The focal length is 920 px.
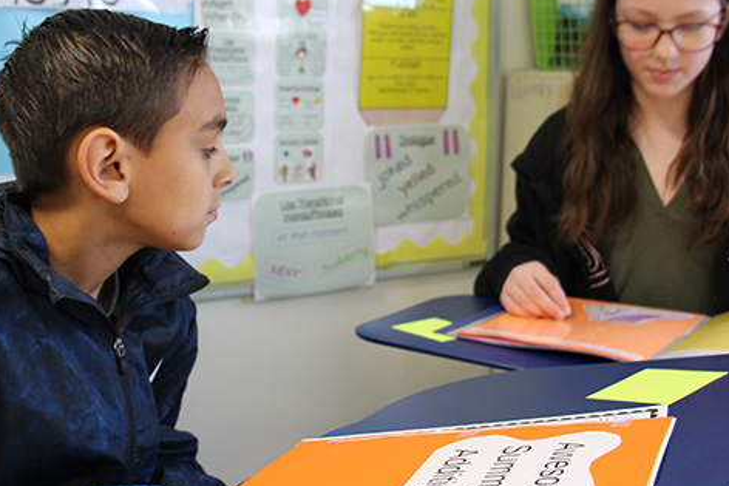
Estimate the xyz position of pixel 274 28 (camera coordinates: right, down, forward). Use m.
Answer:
(-0.18, -0.42, 1.81)

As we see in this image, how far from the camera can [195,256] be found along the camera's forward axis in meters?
1.78

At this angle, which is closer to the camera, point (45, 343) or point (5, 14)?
point (45, 343)

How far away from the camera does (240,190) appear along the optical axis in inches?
72.0

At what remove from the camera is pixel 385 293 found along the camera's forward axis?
207 centimetres

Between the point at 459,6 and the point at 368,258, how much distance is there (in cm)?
61

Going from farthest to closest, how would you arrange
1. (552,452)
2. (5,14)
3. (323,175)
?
1. (323,175)
2. (5,14)
3. (552,452)

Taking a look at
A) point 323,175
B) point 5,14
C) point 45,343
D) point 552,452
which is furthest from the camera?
point 323,175

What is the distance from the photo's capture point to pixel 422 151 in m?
2.06

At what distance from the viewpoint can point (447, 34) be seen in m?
2.06

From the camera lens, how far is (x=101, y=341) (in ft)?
3.29

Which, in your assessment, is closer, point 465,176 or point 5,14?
point 5,14

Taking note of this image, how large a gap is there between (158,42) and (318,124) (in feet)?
3.04

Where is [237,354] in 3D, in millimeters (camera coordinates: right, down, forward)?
(-257, 225, 1875)

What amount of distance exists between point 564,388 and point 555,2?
1.35 meters

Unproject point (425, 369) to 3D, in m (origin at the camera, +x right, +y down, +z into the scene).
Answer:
(0.14, 0.30, 2.18)

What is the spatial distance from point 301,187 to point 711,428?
1254 millimetres

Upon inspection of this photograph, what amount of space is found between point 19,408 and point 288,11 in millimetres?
1119

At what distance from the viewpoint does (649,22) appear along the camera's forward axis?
1.55 metres

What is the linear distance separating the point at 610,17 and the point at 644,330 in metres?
0.63

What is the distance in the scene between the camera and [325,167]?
6.35ft

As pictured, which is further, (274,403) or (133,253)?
(274,403)

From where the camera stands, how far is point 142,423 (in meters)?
1.06
